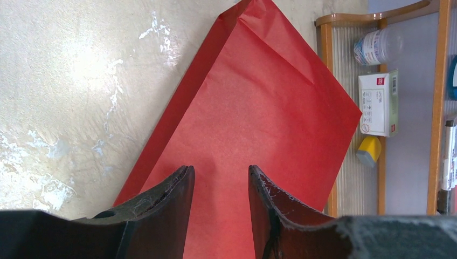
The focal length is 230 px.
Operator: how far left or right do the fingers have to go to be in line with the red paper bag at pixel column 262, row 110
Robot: 0.039 m to the right
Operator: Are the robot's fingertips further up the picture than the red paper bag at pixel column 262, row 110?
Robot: no
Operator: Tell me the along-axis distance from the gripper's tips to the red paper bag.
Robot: 0.092 m
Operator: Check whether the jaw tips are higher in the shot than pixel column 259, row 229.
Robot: yes
